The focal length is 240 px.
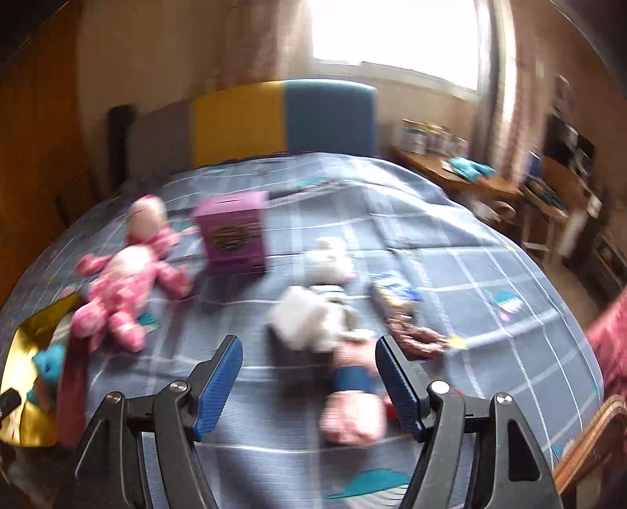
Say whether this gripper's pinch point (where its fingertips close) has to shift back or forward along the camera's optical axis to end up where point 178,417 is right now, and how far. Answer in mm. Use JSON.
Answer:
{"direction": "back", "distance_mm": 71}

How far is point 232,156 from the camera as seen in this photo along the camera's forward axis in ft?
2.76

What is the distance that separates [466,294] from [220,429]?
40.8 cm

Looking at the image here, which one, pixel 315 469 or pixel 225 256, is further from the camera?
pixel 225 256

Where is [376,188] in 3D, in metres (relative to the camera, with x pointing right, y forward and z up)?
(0.167, 0.545, 0.207)

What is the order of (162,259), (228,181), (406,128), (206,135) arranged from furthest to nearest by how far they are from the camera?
(406,128)
(206,135)
(228,181)
(162,259)

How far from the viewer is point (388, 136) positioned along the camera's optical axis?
1.09 meters

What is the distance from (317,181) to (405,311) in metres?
0.42

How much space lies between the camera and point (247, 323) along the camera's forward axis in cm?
31.4

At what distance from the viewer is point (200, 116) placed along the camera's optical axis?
2.471 ft

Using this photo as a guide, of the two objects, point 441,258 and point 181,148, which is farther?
point 181,148

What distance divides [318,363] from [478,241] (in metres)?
0.46

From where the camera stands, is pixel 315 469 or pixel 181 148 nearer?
pixel 315 469

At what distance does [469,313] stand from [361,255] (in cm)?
21.5

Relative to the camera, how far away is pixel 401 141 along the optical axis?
3.476 ft

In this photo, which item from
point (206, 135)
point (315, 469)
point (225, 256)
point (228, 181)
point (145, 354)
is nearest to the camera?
point (315, 469)

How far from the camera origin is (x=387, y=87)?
3.061 feet

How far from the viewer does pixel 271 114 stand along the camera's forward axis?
2.552ft

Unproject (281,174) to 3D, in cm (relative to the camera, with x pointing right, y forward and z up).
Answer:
(-8.1, 67.9, 29.9)

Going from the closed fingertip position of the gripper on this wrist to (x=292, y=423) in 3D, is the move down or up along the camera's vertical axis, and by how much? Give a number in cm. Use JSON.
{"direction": "down", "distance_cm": 11.7}

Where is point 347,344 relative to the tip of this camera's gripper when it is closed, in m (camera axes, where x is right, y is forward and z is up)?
(0.041, 0.115, -0.038)

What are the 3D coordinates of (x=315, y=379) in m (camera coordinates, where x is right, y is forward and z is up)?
(0.009, 0.252, -0.120)

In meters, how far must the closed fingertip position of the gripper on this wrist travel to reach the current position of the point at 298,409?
0.14

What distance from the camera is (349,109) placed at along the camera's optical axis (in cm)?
78.5

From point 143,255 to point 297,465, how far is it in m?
0.36

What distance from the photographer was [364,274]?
387mm

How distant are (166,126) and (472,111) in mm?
1686
